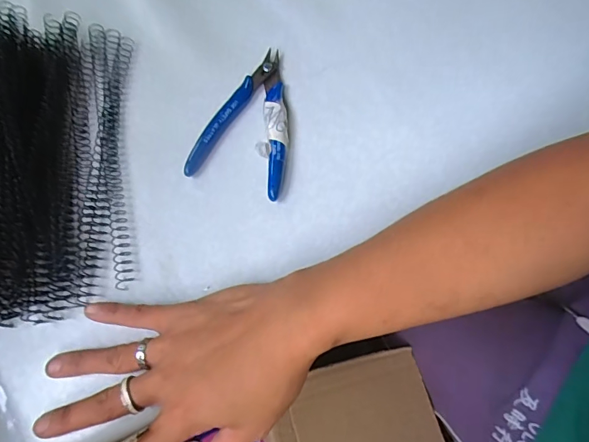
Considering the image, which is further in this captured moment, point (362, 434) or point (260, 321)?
point (362, 434)

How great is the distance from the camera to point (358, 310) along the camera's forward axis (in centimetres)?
22.6

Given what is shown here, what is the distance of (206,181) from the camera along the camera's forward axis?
308 millimetres

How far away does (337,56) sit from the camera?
0.345m

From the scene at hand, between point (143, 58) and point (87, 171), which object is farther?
point (143, 58)

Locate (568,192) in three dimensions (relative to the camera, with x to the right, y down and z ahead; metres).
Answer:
(0.142, -0.015, 0.223)

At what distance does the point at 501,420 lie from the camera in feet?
1.209

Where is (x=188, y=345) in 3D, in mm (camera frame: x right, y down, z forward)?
(-60, 71, 243)

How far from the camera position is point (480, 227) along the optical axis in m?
0.227

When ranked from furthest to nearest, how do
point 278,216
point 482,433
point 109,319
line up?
point 482,433
point 278,216
point 109,319

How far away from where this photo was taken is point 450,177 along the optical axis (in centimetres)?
29.5

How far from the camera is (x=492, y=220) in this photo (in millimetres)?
227

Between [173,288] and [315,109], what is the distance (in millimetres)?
165

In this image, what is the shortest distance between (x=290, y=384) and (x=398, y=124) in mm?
198

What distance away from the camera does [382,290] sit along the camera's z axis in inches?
8.90

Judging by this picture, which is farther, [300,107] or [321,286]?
[300,107]

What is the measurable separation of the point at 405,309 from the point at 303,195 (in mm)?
111

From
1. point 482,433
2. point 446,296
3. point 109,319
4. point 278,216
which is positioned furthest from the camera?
point 482,433

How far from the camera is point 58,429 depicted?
243mm

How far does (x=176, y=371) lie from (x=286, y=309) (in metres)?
0.071

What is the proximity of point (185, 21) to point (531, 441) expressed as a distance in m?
0.451

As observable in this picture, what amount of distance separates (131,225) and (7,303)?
0.287 feet

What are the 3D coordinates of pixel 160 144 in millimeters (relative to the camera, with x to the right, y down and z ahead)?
(-101, -58, 323)
